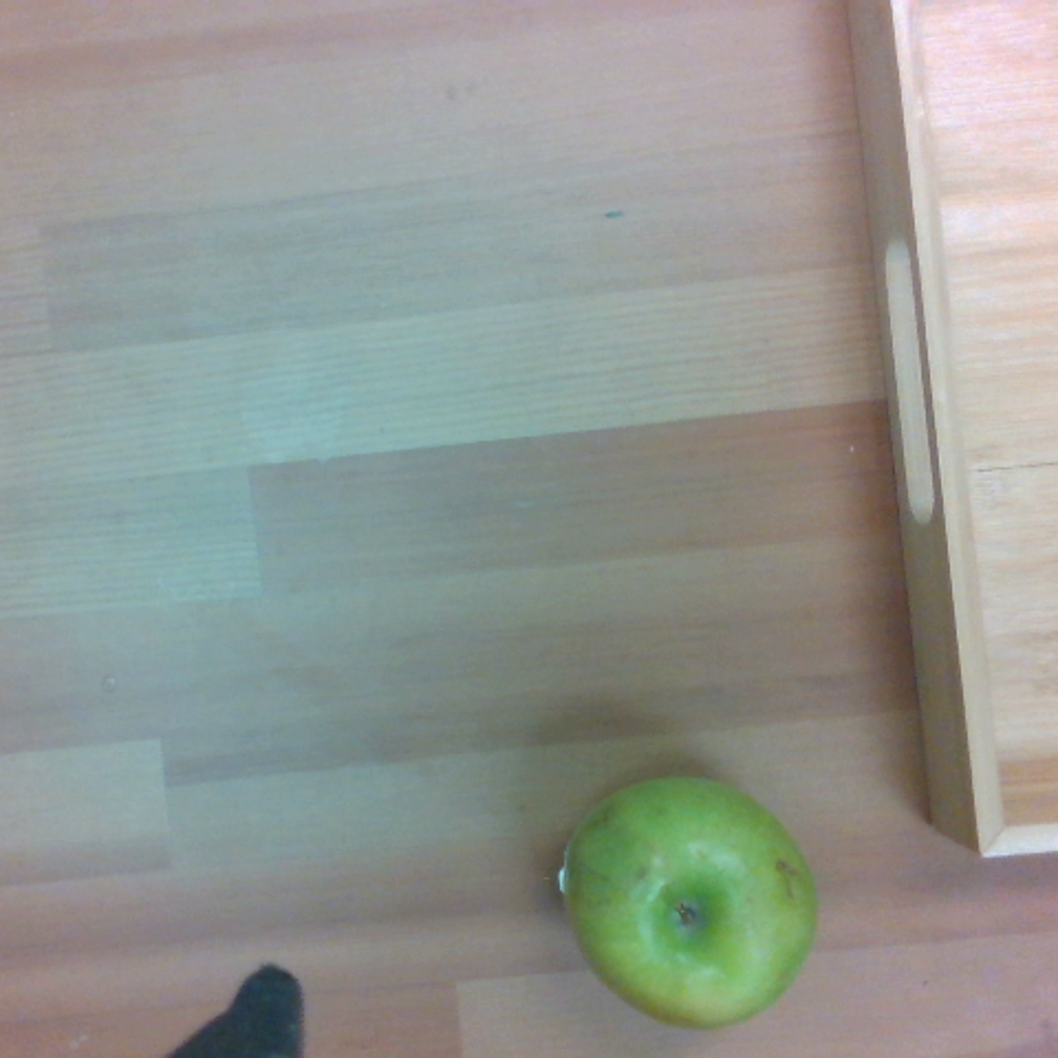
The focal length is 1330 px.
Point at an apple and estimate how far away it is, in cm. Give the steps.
Position in the image: (688, 887)
Endpoints: (606, 983), (772, 816)
Size in the image = √((772 − 606)² + (983 − 816)²) = 235 px
Real size ≈ 6.4 cm
Distance = focal length × real size ÷ size in the image = 1330 × 6.4 ÷ 235 = 36.2 cm
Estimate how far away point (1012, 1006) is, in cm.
40.0
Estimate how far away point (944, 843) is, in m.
0.403
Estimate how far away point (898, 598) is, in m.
0.405
